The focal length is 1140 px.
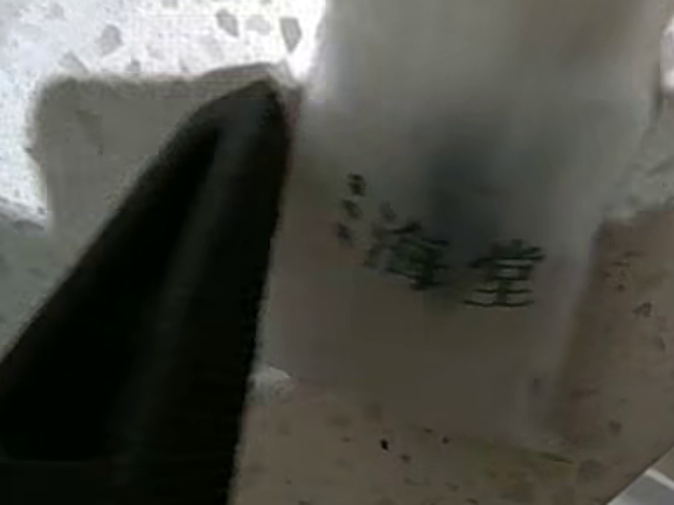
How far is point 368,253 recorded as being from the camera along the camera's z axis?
0.137 metres

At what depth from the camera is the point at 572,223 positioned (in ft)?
0.431

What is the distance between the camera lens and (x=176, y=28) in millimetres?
128

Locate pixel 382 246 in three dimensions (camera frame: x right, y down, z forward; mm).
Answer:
(6, -1, 135)

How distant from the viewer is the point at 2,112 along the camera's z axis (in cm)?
13.7

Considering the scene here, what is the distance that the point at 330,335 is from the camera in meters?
0.147

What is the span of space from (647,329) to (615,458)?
2.4cm

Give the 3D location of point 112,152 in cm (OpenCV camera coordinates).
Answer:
(-2.6, -1.2, 13.8)

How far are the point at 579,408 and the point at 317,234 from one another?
4.5 centimetres

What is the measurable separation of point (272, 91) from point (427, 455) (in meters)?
0.060

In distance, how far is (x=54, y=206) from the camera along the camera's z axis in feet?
0.471

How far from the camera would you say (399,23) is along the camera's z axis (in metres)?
0.120

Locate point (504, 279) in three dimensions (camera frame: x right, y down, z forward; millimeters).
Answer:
(20, 3, 135)

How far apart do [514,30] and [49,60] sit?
53 mm

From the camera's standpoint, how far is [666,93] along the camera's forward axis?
0.407 ft

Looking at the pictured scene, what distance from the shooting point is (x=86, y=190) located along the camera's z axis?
142mm
